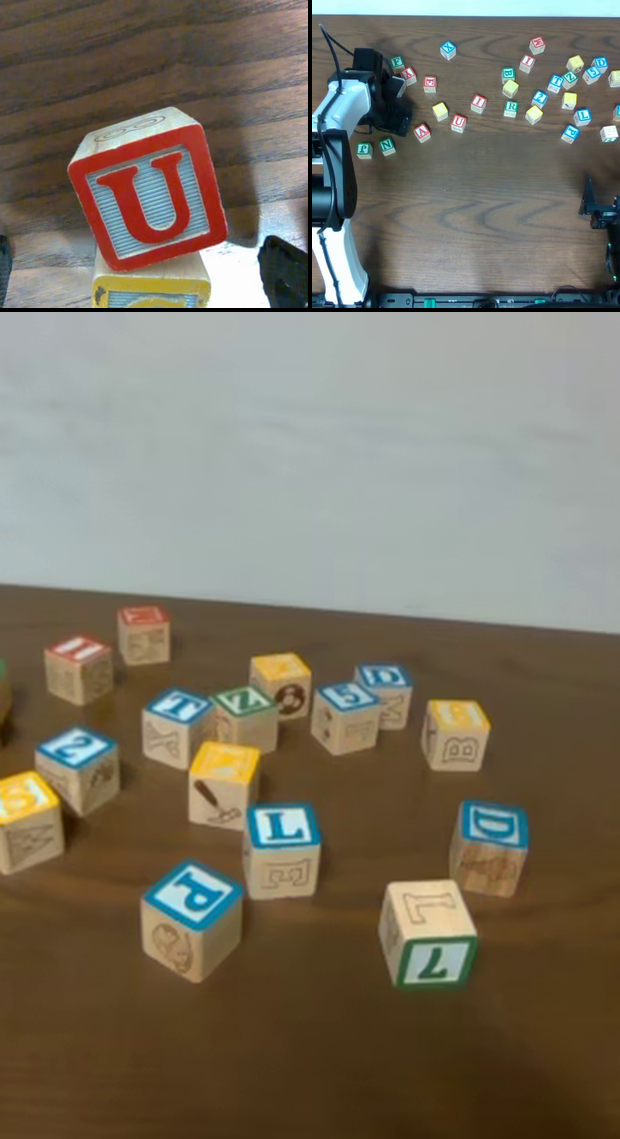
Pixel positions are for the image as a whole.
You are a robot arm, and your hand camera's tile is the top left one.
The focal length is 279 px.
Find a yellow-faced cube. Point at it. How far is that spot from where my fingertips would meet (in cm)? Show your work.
Where the fingertips would meet: at (129, 253), depth ≈ 9.5 cm
Yellow-faced cube: at (152, 291), depth ≈ 6.8 cm
Forward = object depth - fingertip depth = 6.8 - 9.5 = -2.7 cm
Right of the fingertips ≈ 0.6 cm
Down from the fingertips ≈ 0.0 cm
Distance = √(forward² + right² + down²) = √((-2.7)² + 0.6² + 0.0²) = 2.8 cm
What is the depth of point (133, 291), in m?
0.067
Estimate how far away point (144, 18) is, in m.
0.080
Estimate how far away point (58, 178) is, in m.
0.092
